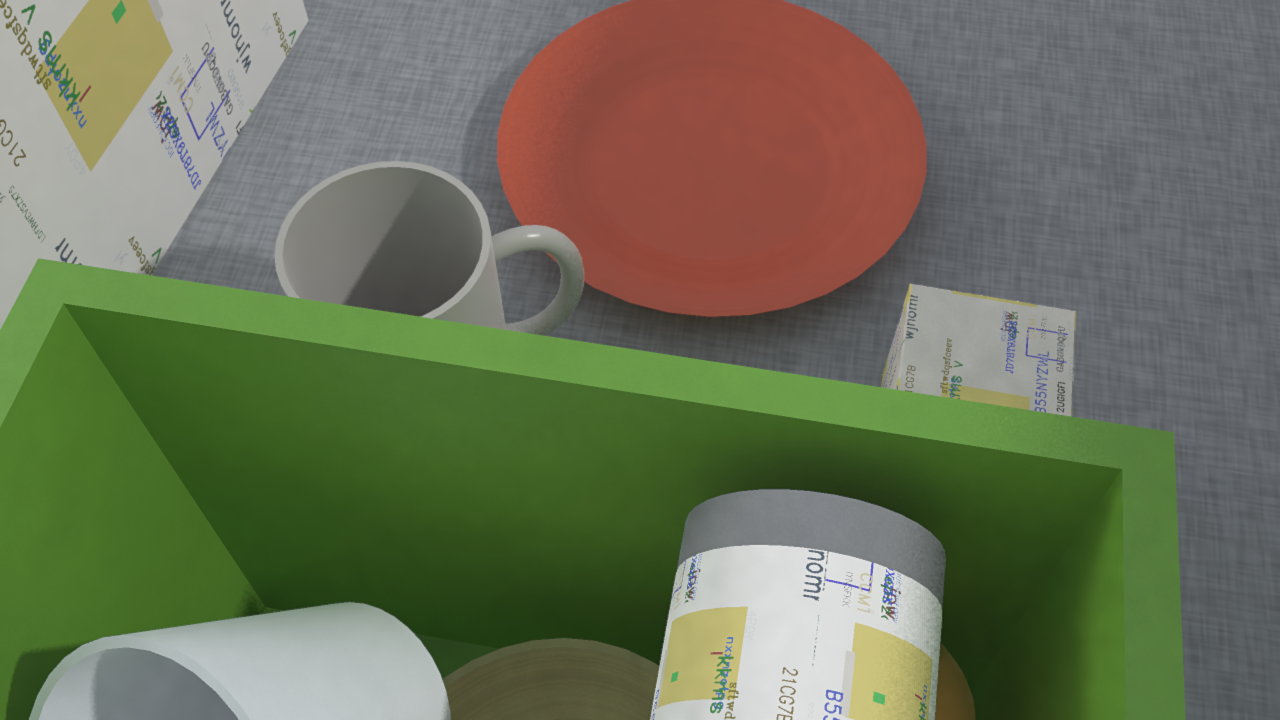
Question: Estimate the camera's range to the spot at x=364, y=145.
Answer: 0.662m

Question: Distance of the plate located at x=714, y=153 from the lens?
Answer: 0.654m

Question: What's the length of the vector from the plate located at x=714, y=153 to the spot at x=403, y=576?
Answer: 0.287m

